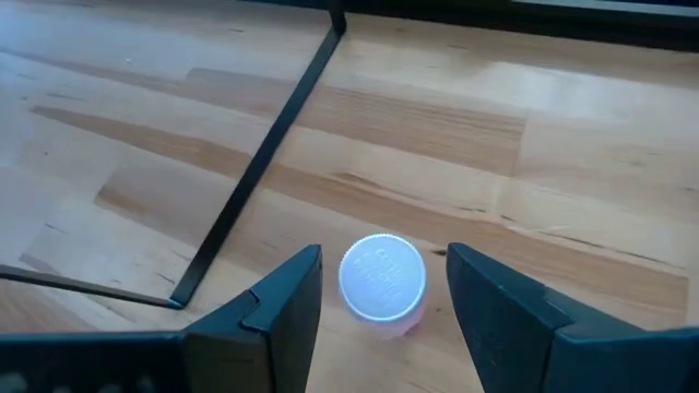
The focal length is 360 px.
measured depth of the point at column 384, row 343	15.7 cm
the point at column 369, row 299 depth value	10.4 cm
the standing bottle at pixel column 382, row 277 camera range	10.7 cm
camera-to-point at column 471, row 270 distance	8.7 cm
camera range to the point at column 400, row 292	10.4 cm
